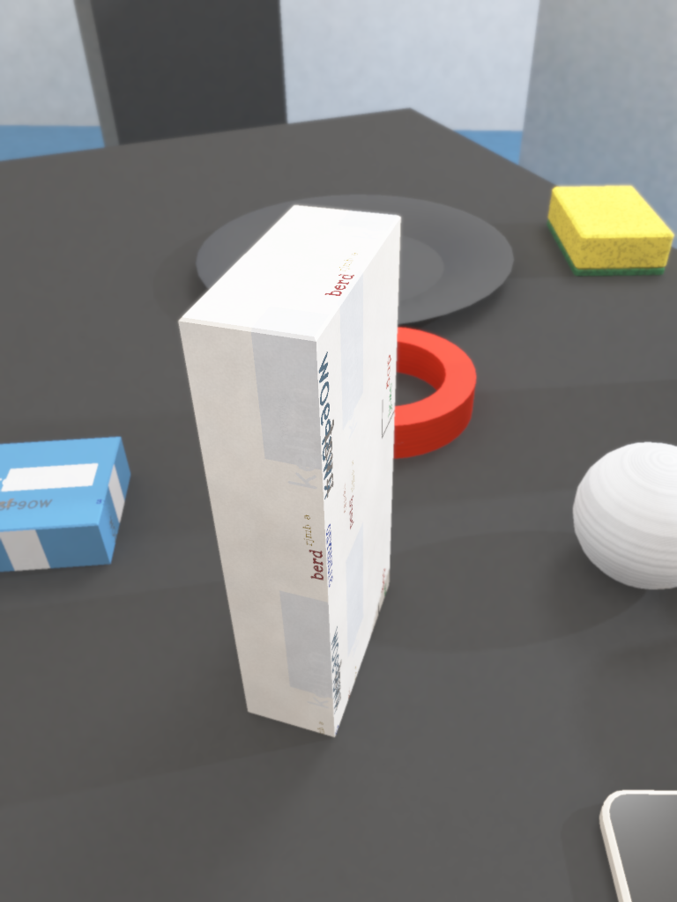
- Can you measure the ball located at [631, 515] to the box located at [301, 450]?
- about 174 millimeters
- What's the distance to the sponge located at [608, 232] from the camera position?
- about 584 millimeters
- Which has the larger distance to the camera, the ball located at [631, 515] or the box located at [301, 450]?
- the ball
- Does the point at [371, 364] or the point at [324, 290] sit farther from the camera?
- the point at [371, 364]
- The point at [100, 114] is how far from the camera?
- about 2582 millimeters
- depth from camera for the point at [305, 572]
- about 232 millimeters
